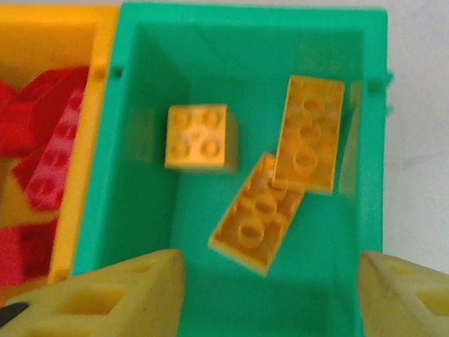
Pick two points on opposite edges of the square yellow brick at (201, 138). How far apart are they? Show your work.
Actual size ≈ 3.4 cm
Endpoints: (201, 169), (203, 105)
Size in pixels = √((203 − 201)² + (169 − 105)²) = 64 px
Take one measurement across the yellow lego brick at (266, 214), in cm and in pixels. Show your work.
Actual size ≈ 3.1 cm
Endpoints: (235, 198), (288, 226)
Size in pixels = √((288 − 235)² + (226 − 198)²) = 60 px
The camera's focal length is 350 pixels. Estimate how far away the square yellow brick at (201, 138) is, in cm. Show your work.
Distance = focal length × actual size / size in pixels = 350 × 3.4 / 64 = 18.6 cm
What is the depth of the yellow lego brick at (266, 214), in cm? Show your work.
Distance = focal length × actual size / size in pixels = 350 × 3.1 / 60 = 18.1 cm
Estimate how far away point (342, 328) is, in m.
0.15
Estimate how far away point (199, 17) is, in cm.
15.6
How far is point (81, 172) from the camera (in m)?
0.15
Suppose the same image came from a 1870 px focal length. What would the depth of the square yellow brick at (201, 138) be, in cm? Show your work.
Distance = focal length × actual size / size in pixels = 1870 × 3.4 / 64 = 99.3 cm
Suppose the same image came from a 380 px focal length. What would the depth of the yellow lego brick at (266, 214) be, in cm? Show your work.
Distance = focal length × actual size / size in pixels = 380 × 3.1 / 60 = 19.6 cm
